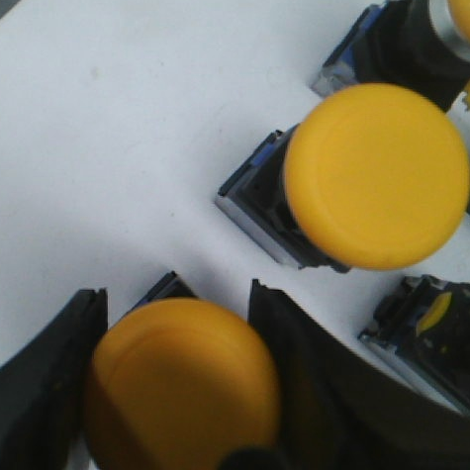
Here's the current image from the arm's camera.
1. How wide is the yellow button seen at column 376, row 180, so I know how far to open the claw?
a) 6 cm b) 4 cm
b)
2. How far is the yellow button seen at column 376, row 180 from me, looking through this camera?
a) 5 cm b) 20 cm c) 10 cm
c)
